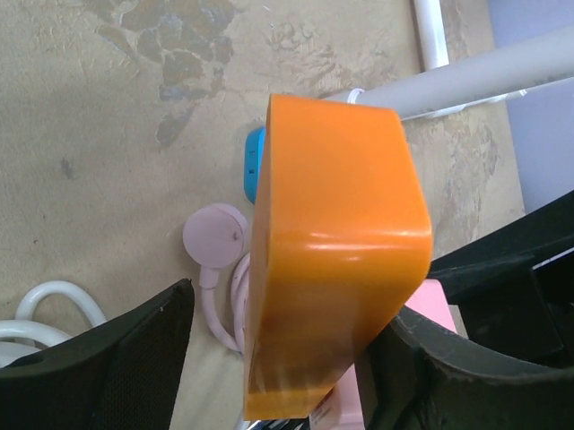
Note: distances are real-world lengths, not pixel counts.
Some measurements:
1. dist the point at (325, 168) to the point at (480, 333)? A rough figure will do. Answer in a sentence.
Between the point at (325, 168) and the point at (480, 333), the distance is 7 inches.
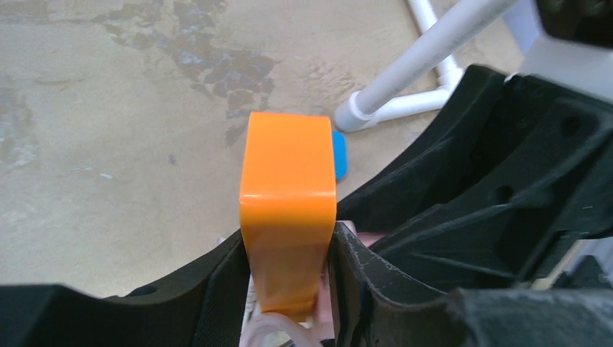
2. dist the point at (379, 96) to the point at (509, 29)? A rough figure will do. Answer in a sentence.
Between the point at (379, 96) and the point at (509, 29), the distance is 18 inches.
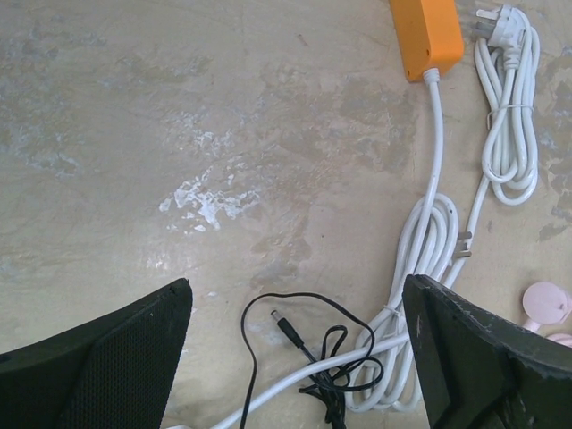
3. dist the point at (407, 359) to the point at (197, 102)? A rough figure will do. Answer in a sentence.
Between the point at (407, 359) and the point at (197, 102), the distance is 10 inches.
